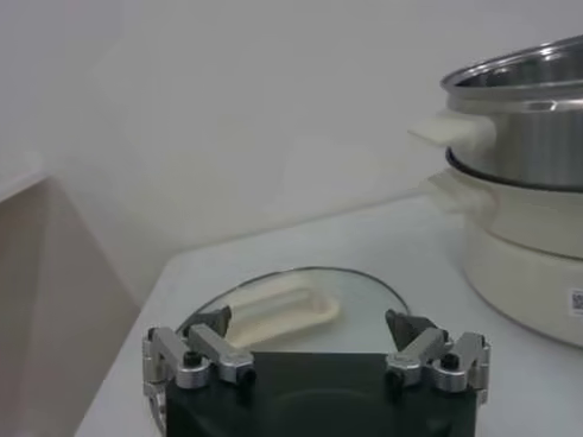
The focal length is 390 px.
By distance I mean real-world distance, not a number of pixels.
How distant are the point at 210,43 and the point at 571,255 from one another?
537 millimetres

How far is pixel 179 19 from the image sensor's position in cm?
57.9

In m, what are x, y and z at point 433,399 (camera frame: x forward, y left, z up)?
(0.127, -0.047, -0.060)

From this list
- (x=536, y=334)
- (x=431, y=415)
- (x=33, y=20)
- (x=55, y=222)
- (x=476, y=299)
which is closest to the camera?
(x=431, y=415)

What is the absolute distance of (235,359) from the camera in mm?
143

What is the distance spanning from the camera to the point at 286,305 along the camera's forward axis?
1.280 feet

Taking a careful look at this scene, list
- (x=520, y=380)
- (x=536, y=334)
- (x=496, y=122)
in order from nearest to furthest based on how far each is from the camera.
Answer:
1. (x=496, y=122)
2. (x=520, y=380)
3. (x=536, y=334)

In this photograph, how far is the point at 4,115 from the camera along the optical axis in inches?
24.85

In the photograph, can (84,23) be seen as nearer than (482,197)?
No

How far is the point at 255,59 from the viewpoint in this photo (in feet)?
1.970

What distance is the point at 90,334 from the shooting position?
2.606 feet

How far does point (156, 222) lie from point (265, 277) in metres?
0.267

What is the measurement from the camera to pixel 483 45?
0.593 m

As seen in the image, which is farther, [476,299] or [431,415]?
[476,299]

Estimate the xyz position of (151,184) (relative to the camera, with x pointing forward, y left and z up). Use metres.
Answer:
(0.675, 0.241, 0.058)

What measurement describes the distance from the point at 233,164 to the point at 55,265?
397 millimetres

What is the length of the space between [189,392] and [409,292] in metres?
0.356

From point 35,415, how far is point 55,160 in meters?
0.613

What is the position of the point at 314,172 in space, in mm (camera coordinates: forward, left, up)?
(667, -39, 78)

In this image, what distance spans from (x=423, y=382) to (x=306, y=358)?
0.044 metres

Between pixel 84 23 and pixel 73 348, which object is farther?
pixel 73 348

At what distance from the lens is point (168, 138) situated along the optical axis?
645mm

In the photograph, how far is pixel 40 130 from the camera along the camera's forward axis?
639 millimetres
